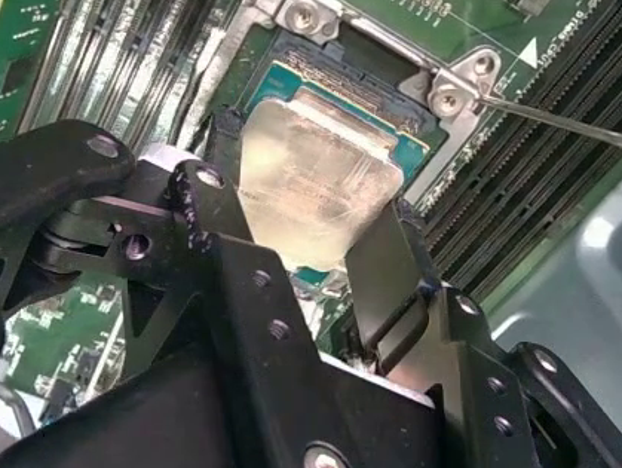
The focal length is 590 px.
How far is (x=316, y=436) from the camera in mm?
67

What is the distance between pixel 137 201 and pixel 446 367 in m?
0.060

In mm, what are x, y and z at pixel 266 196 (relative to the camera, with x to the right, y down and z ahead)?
(-11, -9, 149)

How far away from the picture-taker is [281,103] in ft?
0.444

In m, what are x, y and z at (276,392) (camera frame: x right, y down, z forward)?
(-0.004, 0.018, 0.069)

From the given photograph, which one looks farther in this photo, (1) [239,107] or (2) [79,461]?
(1) [239,107]

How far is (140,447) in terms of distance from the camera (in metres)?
0.061

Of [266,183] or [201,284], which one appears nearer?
[201,284]

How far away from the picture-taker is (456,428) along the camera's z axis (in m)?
0.086

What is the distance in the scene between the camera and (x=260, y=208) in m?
0.151

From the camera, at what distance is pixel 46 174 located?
0.286 feet

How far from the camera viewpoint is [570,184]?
0.614 ft

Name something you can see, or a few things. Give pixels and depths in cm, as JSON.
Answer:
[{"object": "cpu", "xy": [318, 182], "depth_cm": 14.7}, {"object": "thin locking lever", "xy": [604, 132], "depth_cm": 12.5}]

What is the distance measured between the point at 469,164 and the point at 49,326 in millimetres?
153

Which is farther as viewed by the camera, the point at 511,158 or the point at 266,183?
the point at 511,158

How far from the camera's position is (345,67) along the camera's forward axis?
15.7 cm

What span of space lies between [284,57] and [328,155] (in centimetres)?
3.1

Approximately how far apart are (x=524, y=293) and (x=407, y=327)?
0.324 feet
